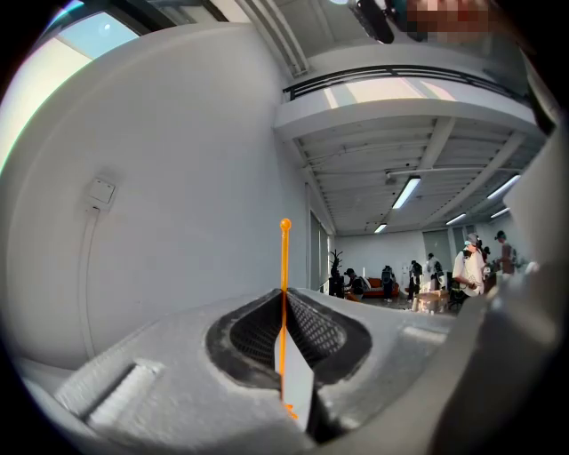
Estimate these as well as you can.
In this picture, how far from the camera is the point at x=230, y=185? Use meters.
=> Its depth is about 0.686 meters.
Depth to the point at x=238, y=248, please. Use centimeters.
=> 70.7 centimeters, roughly.
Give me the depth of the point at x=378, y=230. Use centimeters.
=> Maybe 399.4 centimeters.
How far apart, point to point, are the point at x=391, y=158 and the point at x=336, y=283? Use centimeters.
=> About 270.5 centimeters, straight-line.
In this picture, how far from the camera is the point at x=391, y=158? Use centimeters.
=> It's roughly 159.1 centimeters from the lens.
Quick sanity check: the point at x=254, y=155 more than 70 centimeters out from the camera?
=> Yes
